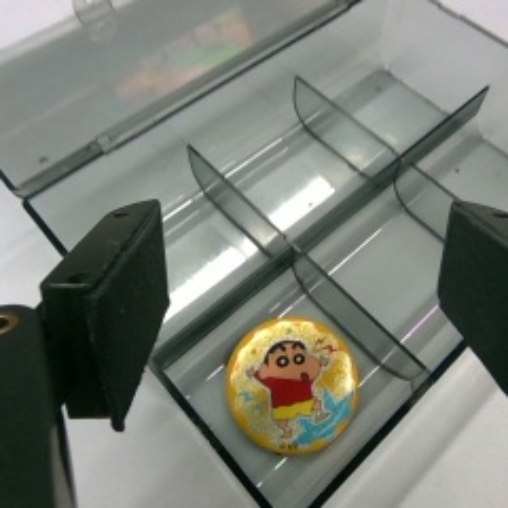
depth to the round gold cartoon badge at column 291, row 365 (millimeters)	152
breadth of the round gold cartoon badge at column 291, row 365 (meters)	0.042
